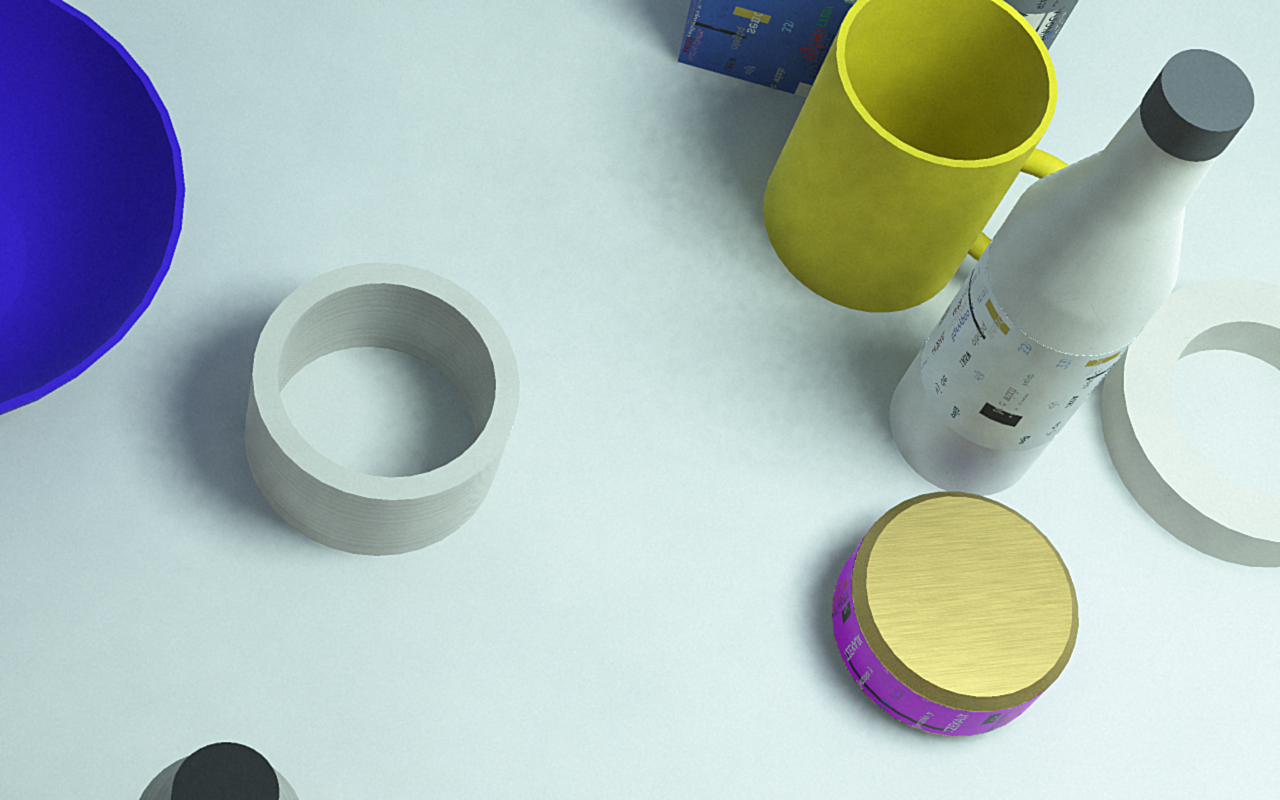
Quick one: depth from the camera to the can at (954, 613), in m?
0.846 m
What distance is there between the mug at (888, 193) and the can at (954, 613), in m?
0.154 m
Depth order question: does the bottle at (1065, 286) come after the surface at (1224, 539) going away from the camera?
no
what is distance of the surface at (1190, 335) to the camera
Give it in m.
0.935 m
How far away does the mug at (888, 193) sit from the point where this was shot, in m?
0.868 m
